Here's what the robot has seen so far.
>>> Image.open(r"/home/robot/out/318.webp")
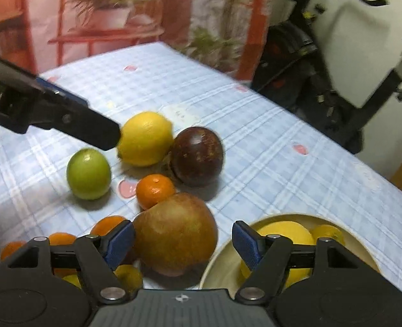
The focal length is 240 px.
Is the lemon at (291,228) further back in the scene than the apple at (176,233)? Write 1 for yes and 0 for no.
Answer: 1
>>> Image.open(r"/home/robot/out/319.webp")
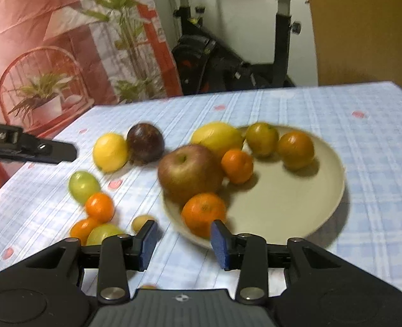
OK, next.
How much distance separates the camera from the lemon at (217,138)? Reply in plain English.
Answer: 10.6 inches from the camera.
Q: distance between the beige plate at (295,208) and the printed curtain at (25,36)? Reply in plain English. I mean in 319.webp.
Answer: approx 42.0 inches
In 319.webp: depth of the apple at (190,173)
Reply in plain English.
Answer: The apple at (190,173) sits about 8.6 inches away.
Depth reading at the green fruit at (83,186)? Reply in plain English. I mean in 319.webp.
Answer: Roughly 11.1 inches.
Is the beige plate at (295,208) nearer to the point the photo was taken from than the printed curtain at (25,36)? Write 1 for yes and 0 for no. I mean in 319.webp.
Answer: 1
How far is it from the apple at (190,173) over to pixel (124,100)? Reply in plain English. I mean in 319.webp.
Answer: About 39.2 inches, straight-line.
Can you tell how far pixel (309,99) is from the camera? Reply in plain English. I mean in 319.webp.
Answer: I'd say 16.2 inches.
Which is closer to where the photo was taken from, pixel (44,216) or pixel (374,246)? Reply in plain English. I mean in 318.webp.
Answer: Pixel (44,216) sits closer.
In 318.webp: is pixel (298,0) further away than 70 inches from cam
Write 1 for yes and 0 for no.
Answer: 0
